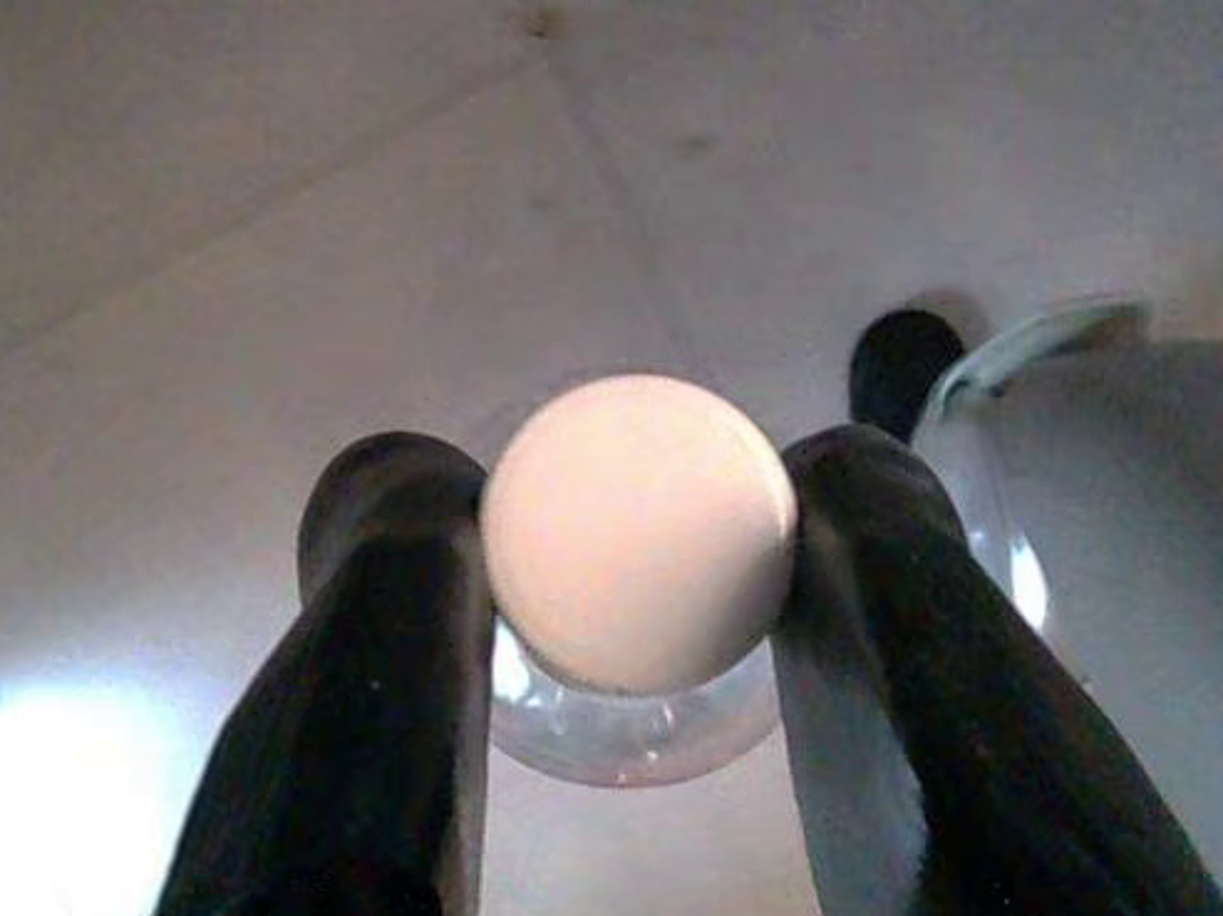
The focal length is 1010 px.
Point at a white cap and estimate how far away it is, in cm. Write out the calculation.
Location: (638, 505)
Opposite edges: (638, 376), (638, 693)
Size in pixels = 693 - 376 = 317 px
Real size: about 2.7 cm
Depth = focal length * real size / size in pixels = 1010 * 2.7 / 317 = 8.6 cm
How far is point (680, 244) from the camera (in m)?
0.633
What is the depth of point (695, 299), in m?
0.637
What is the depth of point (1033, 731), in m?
0.060
